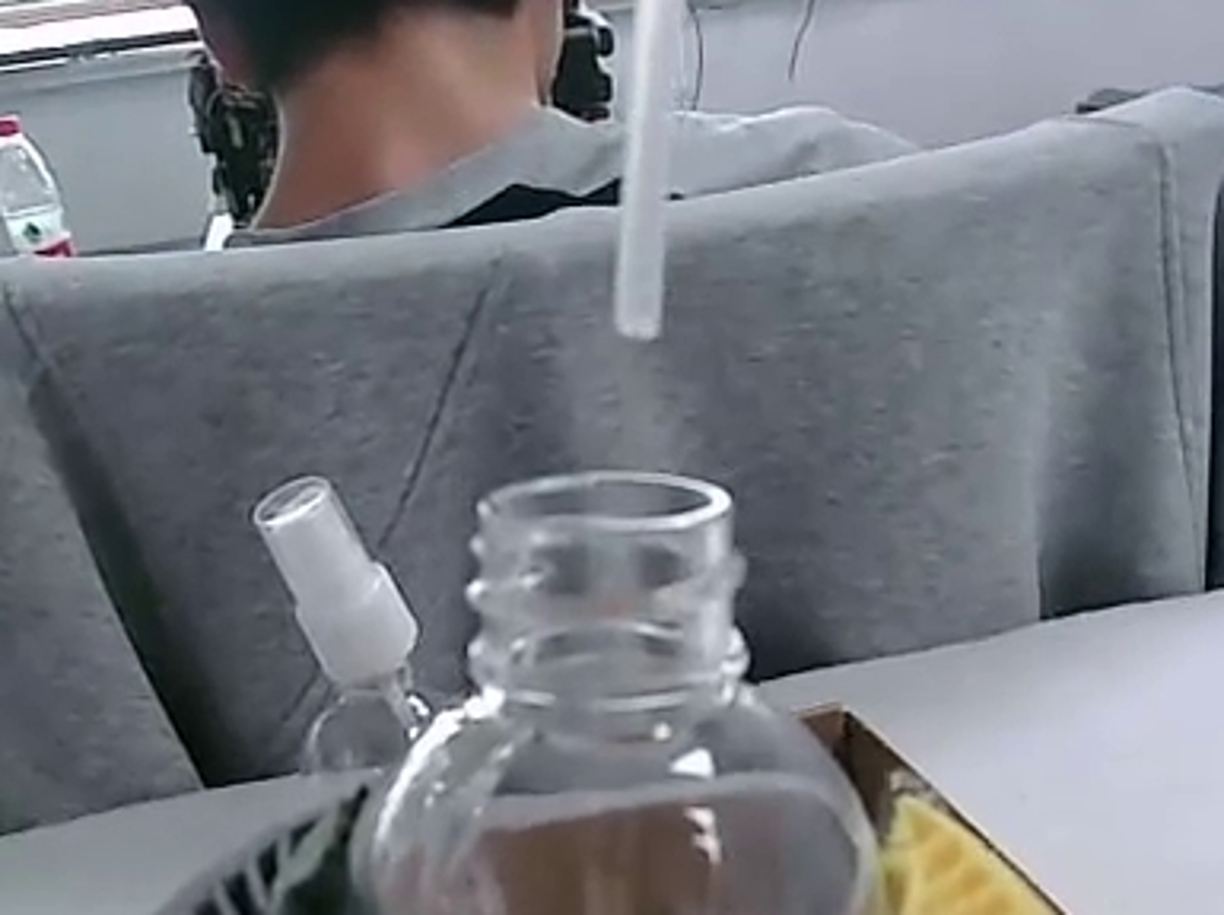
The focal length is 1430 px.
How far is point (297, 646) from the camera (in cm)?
46.9
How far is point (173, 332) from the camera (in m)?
0.431
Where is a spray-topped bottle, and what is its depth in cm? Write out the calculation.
Position in the image: (357, 621)
Opposite edges: (303, 631), (409, 610)
Apparent span = √((409 - 303)² + (631 - 610)²) = 108 px
Actual span ≈ 2.3 cm
Distance = focal length · actual span / apparent span = 1430 · 2.3 / 108 = 30.5 cm
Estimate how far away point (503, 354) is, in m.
0.440
